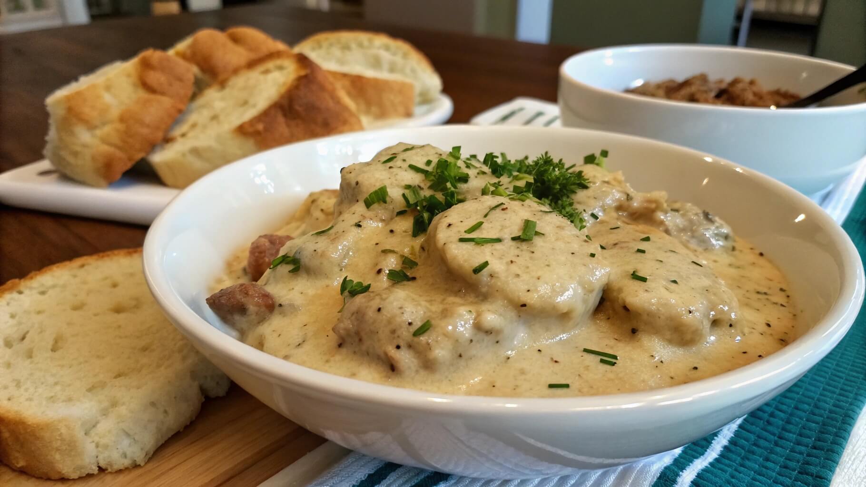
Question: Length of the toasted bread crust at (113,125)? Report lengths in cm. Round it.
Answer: Somewhere around 9 cm.

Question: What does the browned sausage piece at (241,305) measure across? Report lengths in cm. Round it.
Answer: I'd estimate 2 cm.

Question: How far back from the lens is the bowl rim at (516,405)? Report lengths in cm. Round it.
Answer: The depth is 22 cm.

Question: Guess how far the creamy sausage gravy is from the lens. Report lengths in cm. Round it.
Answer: 27 cm.

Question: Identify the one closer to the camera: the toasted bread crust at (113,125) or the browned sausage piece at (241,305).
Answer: The browned sausage piece, it seems.

